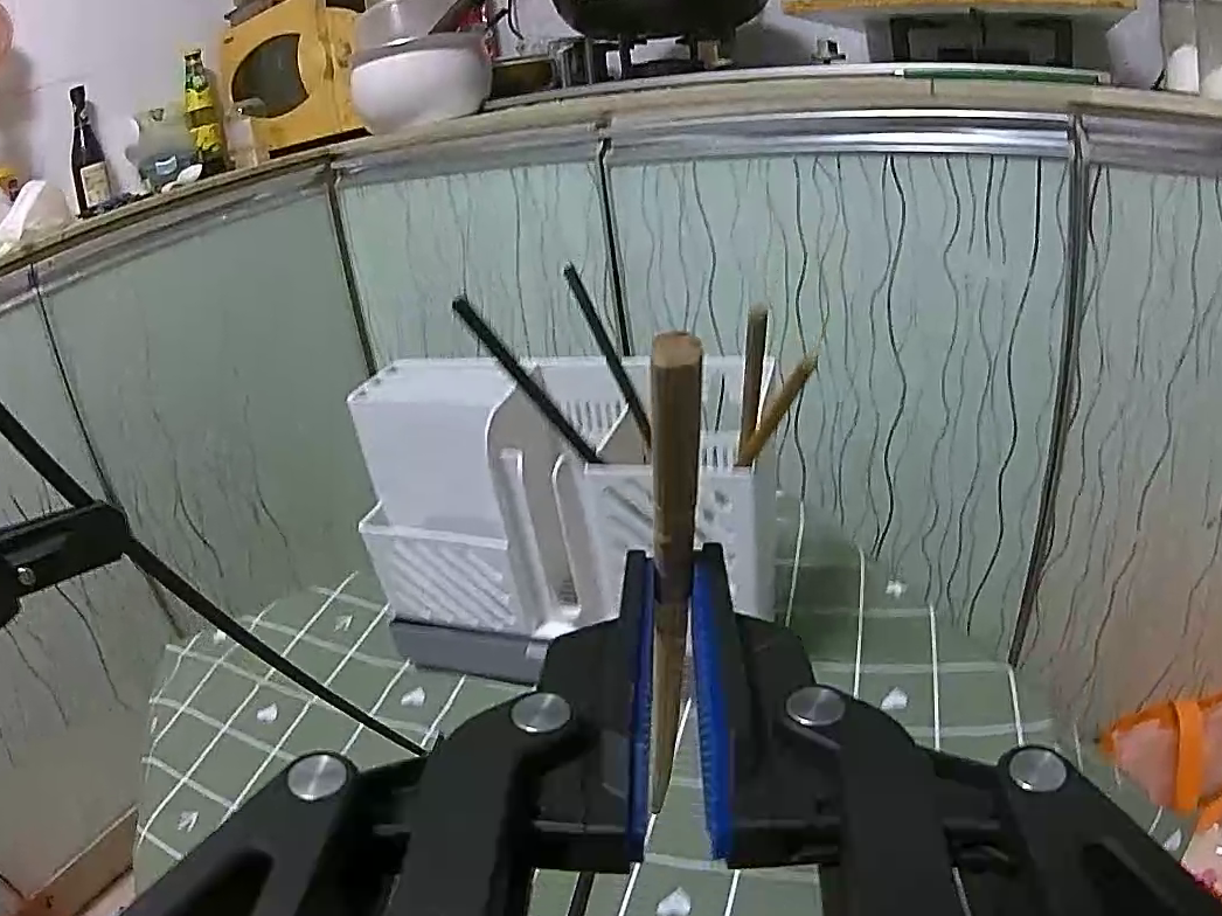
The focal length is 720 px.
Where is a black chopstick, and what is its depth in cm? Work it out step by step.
Pixel: (486, 337)
Opposite edges: (454, 298), (593, 464)
Size in pixels = sqrt((593 - 454)**2 + (464 - 298)**2) = 217 px
Physical size ~ 10.1 cm
Depth = focal length * physical size / size in pixels = 720 * 10.1 / 217 = 33.5 cm
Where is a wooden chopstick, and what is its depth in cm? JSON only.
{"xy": [778, 410], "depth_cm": 28.5}
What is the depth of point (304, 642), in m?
0.456
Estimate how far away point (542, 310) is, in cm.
80.3
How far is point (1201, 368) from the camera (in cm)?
47.6
